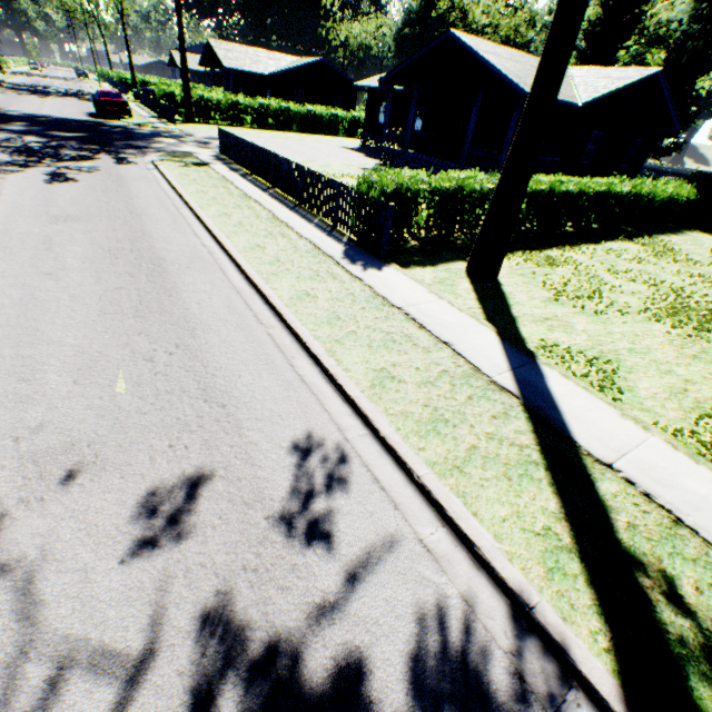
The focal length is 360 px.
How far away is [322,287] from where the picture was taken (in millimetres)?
7047

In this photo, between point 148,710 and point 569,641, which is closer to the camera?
point 148,710

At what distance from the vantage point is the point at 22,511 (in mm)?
3000

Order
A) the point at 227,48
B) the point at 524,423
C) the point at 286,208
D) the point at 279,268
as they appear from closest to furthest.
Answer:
the point at 524,423 < the point at 279,268 < the point at 286,208 < the point at 227,48

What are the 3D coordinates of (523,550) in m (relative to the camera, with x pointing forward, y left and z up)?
(3.16, -1.49, -1.73)

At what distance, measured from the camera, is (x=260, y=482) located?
138 inches

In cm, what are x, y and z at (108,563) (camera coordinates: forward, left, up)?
(277, 192, -161)

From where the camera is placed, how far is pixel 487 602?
9.49ft

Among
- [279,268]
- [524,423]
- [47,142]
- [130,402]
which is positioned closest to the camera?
[130,402]

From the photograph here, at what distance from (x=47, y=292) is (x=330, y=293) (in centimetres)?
470

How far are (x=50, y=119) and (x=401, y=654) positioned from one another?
31.8m

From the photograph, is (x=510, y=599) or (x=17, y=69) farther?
(x=17, y=69)

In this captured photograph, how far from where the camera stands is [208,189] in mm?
12281

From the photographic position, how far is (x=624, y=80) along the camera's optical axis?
745 inches

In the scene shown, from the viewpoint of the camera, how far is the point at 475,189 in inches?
412

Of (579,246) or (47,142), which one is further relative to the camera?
(47,142)

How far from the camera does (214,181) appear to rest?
13.3 metres

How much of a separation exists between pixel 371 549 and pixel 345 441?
1.22 metres

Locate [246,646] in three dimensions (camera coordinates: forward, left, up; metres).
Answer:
(2.46, 0.76, -2.01)

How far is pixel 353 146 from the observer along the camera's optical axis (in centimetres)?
3216

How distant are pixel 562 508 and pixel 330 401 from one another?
2.77 m

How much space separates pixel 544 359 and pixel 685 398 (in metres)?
2.22

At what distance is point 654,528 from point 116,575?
4.84 meters
